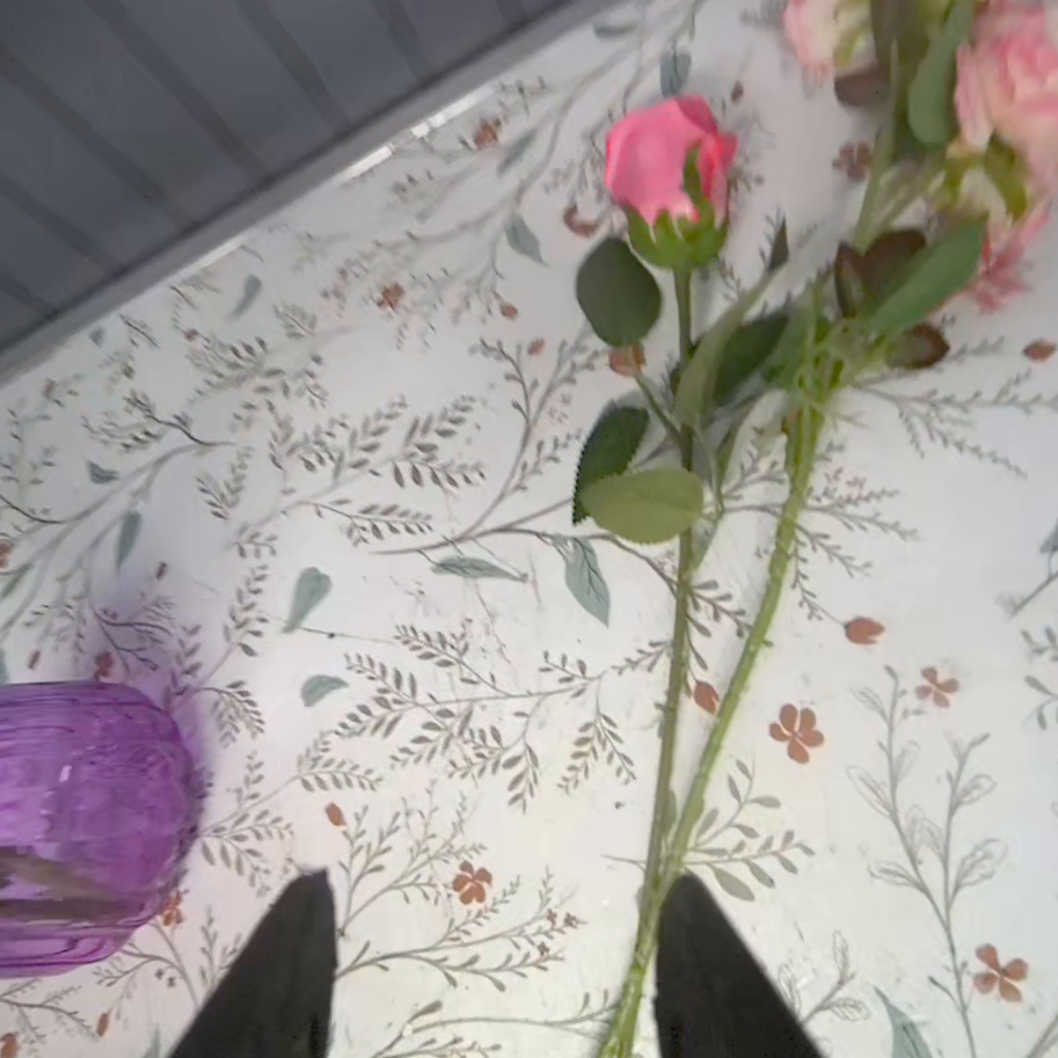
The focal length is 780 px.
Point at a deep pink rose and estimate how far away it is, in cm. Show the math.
Location: (663, 132)
Edges: (606, 158), (732, 158)
Size in pixels = 732 − 606 = 126 px
Physical size ≈ 4.9 cm
Depth = focal length × physical size / size in pixels = 780 × 4.9 / 126 = 30.3 cm
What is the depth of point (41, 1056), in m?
0.33
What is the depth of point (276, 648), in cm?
35.0
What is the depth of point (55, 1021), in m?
0.33
